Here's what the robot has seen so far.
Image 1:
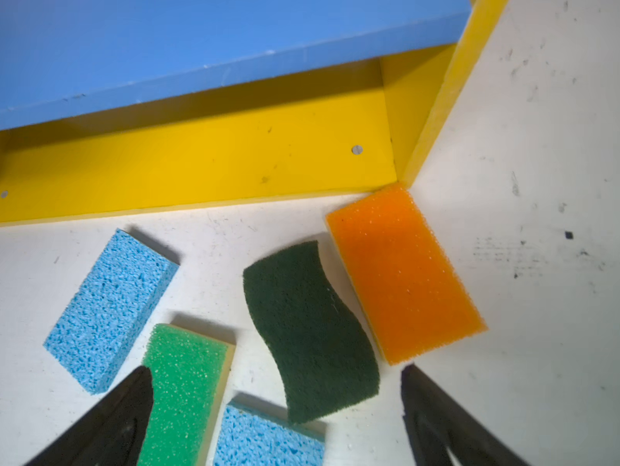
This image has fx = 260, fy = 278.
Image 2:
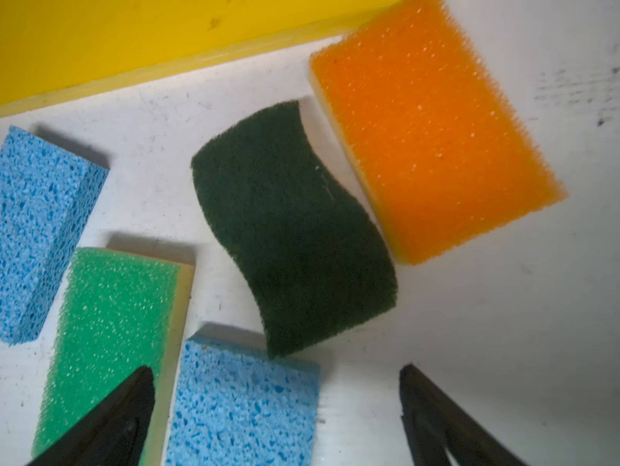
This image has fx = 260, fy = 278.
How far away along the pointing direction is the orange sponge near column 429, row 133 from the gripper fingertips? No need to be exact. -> 7 centimeters
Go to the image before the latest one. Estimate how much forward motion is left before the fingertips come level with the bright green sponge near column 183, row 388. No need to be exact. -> 6 centimeters
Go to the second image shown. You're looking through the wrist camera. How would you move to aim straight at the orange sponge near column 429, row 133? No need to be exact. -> Right: 7 centimeters; up: 7 centimeters
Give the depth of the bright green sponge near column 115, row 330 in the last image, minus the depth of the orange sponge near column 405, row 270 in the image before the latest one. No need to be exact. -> -5 centimeters
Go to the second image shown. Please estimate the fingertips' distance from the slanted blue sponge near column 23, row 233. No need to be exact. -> 19 centimeters
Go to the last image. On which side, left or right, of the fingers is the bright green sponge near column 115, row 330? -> Left
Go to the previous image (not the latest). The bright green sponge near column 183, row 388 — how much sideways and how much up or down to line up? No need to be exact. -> Left: 7 centimeters; down: 10 centimeters
